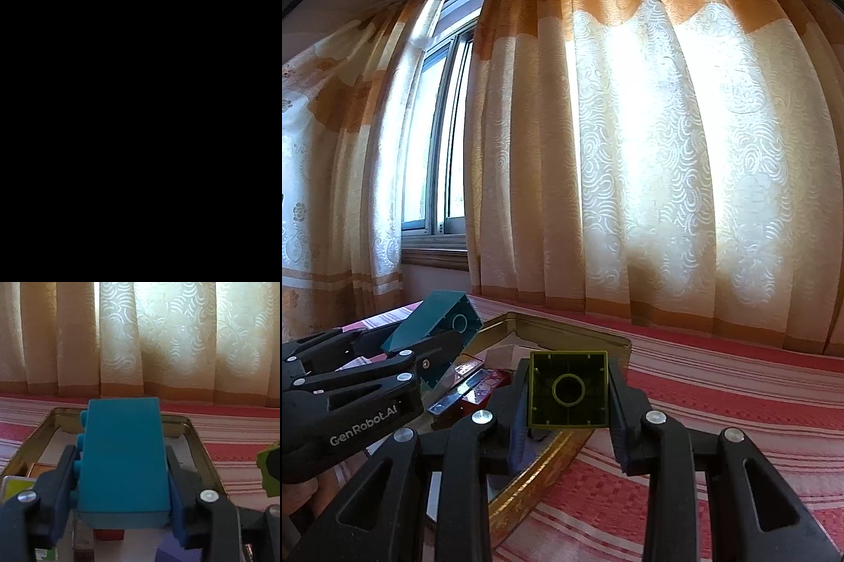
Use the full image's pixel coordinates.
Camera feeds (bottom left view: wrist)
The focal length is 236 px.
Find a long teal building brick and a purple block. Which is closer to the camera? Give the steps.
Long teal building brick: at (125, 456), depth ≈ 10.3 cm
Purple block: at (179, 556), depth ≈ 13.8 cm
Comparison: 10.3 < 13.8
Closer: long teal building brick
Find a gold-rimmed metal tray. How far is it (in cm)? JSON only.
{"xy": [196, 437], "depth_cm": 27.7}
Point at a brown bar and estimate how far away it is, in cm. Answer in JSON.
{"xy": [83, 545], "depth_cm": 14.4}
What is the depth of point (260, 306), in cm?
42.2
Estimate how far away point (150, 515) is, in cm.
8.6
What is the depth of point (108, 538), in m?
0.175
